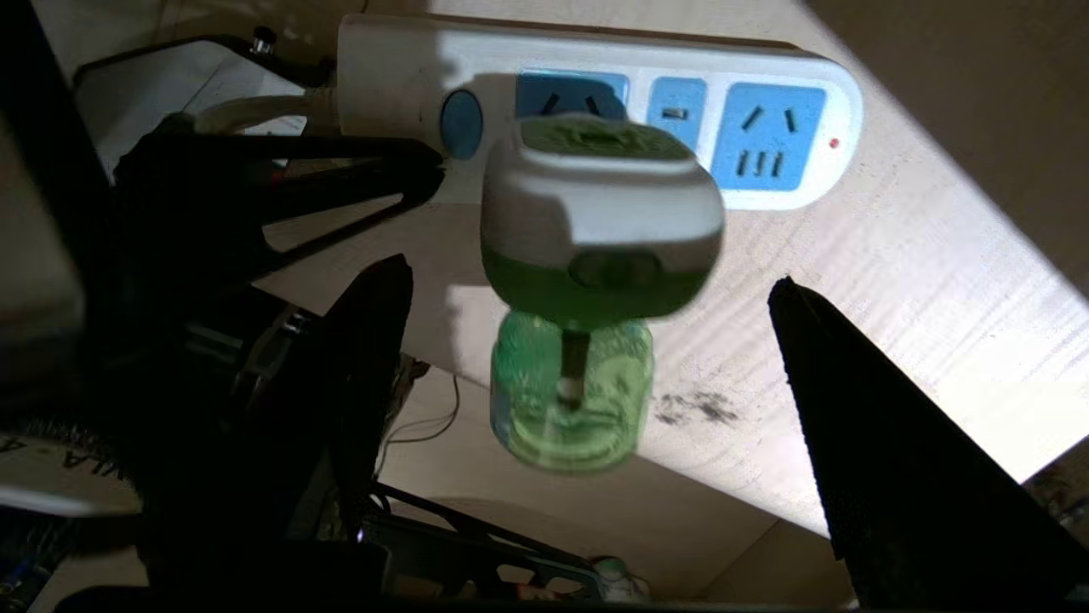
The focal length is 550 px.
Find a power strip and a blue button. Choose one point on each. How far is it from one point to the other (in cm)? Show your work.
Power strip: pixel (440, 79), depth ≈ 16.2 cm
Blue button: pixel (463, 117), depth ≈ 16.8 cm
Offset in the image plane ≈ 1.1 cm
Depth offset = 16.8 - 16.2 = 0.6 cm
Distance = √(offset in the image plane² + depth offset²) = √(1.1² + 0.6²) = 1.3 cm
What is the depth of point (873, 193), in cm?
23.9
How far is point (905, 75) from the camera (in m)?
0.216
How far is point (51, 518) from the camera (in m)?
0.300
